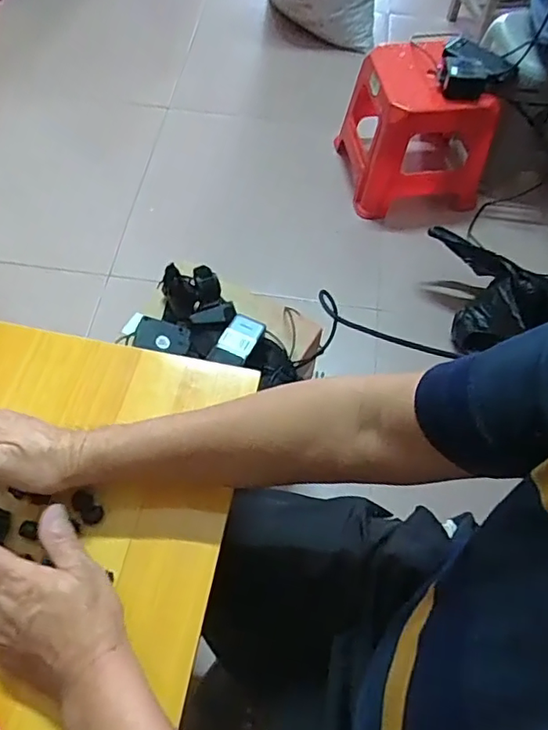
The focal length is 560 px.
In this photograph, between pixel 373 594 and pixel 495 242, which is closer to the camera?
pixel 373 594

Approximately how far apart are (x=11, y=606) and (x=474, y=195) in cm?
144.2

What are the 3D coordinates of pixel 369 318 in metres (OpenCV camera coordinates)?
(0.215, -0.108, 1.270)

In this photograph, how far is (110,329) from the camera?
1349 mm

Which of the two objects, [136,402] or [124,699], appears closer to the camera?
[124,699]

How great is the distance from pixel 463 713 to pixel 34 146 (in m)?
1.658

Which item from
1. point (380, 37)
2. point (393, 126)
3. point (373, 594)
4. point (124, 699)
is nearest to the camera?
point (124, 699)

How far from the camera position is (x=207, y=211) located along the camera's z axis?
4.702ft

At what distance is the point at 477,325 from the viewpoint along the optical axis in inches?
46.97

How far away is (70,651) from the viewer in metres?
0.375

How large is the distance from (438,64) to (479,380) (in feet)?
4.131

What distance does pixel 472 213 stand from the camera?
1.494 m

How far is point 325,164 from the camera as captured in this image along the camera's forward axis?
1.448 metres

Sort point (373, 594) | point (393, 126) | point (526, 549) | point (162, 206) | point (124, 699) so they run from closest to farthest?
point (526, 549)
point (124, 699)
point (373, 594)
point (393, 126)
point (162, 206)

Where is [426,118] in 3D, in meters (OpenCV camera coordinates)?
(0.349, -0.567, 1.280)

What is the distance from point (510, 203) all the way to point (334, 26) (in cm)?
91.3

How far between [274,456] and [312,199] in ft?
3.646

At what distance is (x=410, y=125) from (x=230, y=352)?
2.628 feet

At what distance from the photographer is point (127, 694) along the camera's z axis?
35.6 centimetres

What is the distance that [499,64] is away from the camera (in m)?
1.278

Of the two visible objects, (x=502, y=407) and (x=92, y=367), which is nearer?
(x=502, y=407)

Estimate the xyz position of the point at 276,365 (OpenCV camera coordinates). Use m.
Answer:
(0.003, 0.000, 0.848)

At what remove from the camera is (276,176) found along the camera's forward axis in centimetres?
138.3
